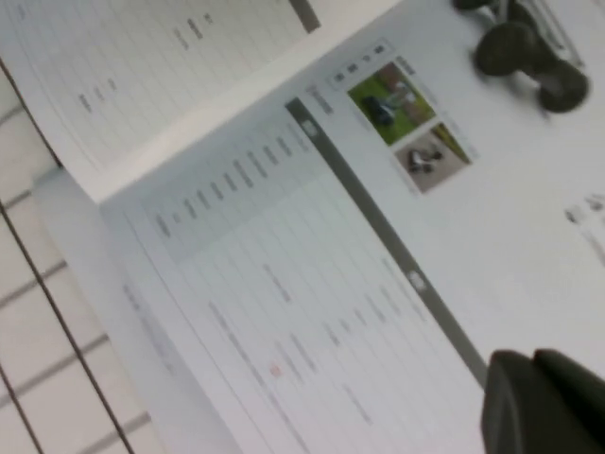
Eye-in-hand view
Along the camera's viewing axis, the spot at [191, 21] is 11.6 inches out.
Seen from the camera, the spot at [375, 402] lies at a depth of 10.7 inches.
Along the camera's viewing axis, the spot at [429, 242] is 10.8 inches out.
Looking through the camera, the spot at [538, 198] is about 10.7 inches away.
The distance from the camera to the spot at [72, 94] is 11.9 inches.
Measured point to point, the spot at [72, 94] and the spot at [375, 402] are 8.6 inches apart.
